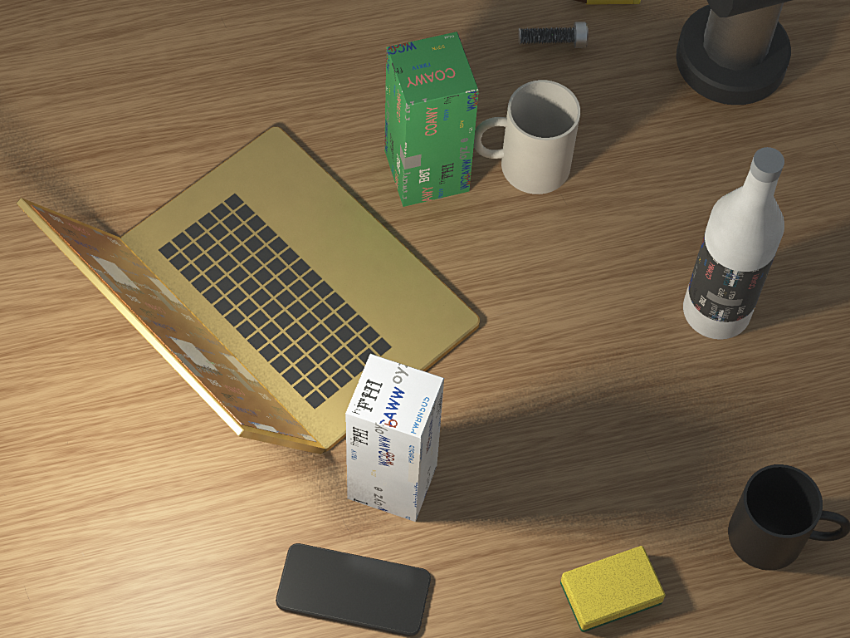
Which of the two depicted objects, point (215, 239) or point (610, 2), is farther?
point (610, 2)

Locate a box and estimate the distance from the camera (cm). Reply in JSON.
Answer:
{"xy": [393, 436], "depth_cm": 178.2}

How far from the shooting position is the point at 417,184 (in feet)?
6.87

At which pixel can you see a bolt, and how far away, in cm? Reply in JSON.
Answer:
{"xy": [556, 35], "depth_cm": 222.2}

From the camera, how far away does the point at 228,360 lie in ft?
6.47

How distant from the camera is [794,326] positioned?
2.07 m

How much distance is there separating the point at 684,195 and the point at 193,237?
560 mm

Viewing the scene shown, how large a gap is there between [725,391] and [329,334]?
1.422ft

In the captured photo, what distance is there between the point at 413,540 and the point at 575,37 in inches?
25.92

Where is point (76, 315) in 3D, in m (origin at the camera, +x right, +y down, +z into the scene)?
(-0.381, -0.004, 2.051)

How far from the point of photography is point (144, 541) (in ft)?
6.33

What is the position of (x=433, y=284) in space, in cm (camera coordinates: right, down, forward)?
(1.0, -3.8, 206.8)

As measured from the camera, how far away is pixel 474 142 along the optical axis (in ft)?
6.90

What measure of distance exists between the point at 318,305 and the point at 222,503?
248 millimetres

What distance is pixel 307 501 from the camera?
1.96 m

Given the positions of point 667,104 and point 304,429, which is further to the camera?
point 667,104

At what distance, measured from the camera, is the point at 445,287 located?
206.7cm

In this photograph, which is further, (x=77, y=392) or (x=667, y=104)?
(x=667, y=104)

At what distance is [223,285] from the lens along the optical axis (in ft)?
6.75
